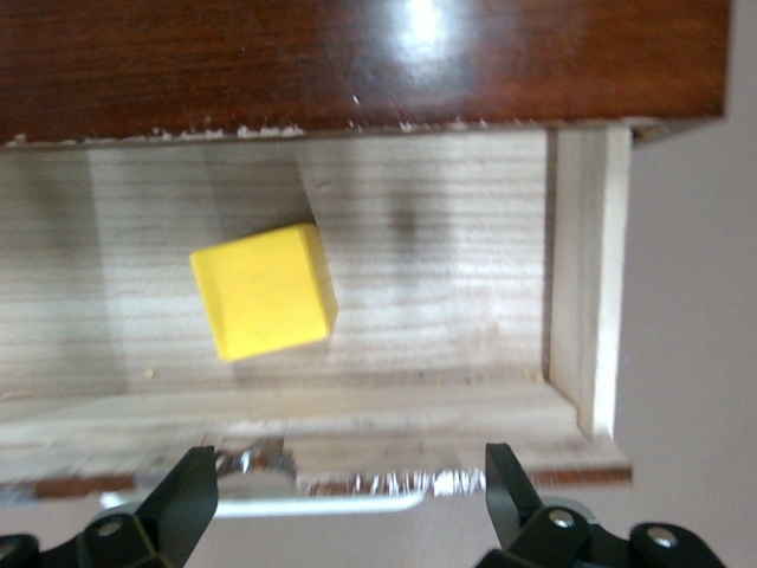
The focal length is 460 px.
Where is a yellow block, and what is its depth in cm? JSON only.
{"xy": [263, 292], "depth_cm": 19.4}
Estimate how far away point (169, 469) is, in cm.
18.2
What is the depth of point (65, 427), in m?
0.212
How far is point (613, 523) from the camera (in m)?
0.381
